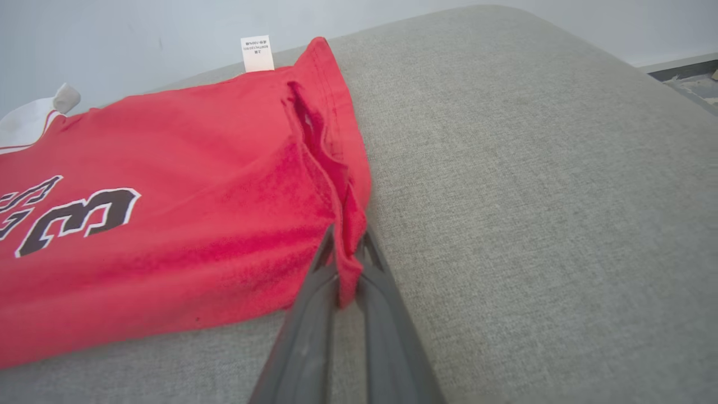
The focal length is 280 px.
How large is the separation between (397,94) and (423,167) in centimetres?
7.6

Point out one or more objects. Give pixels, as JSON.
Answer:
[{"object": "garment", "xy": [169, 240]}]

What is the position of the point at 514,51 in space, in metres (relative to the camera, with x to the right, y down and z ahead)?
(0.134, -0.128, 0.231)

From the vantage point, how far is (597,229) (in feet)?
0.400

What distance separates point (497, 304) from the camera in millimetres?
109

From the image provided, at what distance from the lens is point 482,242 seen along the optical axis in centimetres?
12.5

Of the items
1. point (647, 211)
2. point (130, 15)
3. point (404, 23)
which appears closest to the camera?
point (647, 211)

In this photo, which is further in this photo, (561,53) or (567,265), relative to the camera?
(561,53)

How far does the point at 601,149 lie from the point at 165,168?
0.249 m

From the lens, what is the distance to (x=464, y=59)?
8.92 inches

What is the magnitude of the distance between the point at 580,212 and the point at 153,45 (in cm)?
63.9

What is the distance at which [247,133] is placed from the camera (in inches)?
6.99

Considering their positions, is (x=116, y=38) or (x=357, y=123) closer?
(x=357, y=123)

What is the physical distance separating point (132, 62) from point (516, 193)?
64.3 cm

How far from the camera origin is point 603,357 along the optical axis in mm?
93

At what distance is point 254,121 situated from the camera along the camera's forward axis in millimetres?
187

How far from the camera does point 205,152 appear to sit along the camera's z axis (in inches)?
6.70

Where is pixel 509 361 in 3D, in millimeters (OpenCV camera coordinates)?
(54, 58, 98)
